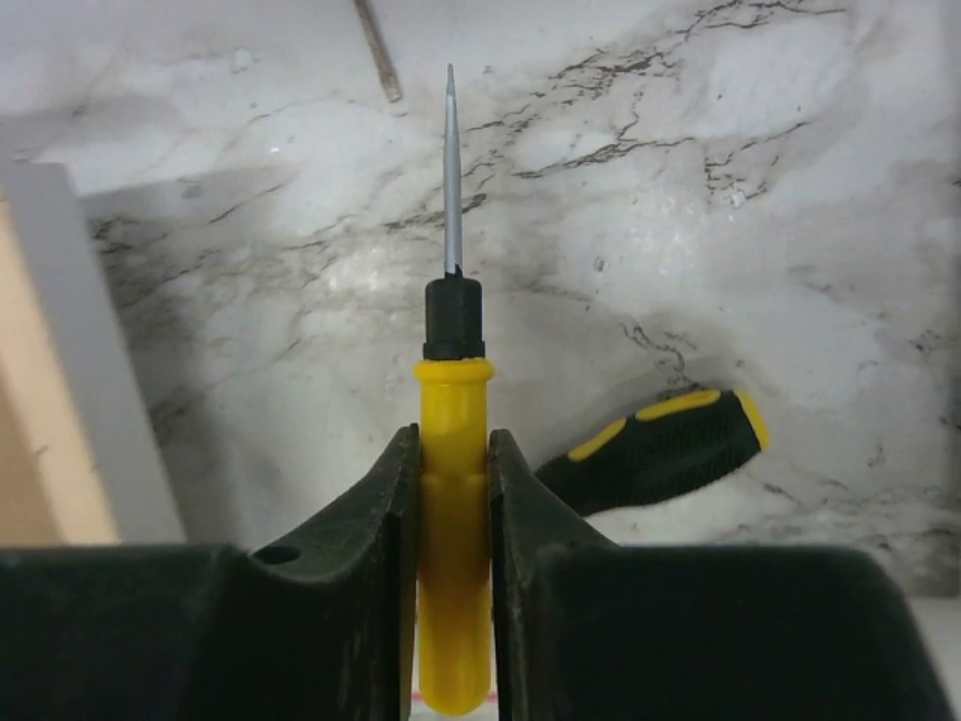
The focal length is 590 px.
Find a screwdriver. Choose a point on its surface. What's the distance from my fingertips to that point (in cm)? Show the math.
Where the fingertips would meet: pixel (462, 442), depth ≈ 14.9 cm
Screwdriver: pixel (455, 371), depth ≈ 12.8 cm
Ahead = object depth − fingertip depth = 12.8 − 14.9 = -2.1 cm
Right of the fingertips ≈ -0.1 cm
Down from the fingertips ≈ -1.8 cm
Distance = √(ahead² + right² + down²) = √((-2.1)² + (-0.1)² + (-1.8)²) = 2.8 cm
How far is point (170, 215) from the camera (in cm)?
18.0
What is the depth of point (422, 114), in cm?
16.4
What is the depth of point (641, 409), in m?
0.172
